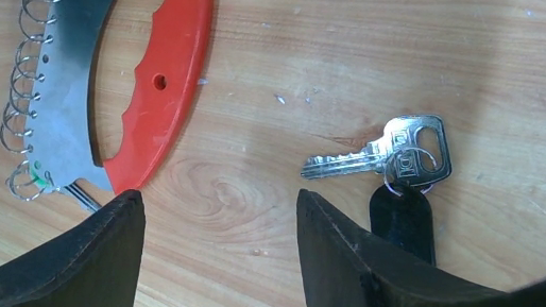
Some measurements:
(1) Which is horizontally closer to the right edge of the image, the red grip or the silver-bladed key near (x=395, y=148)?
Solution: the silver-bladed key
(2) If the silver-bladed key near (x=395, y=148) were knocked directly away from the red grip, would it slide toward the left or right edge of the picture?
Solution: right
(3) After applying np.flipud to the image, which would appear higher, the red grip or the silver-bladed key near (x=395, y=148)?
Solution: the silver-bladed key
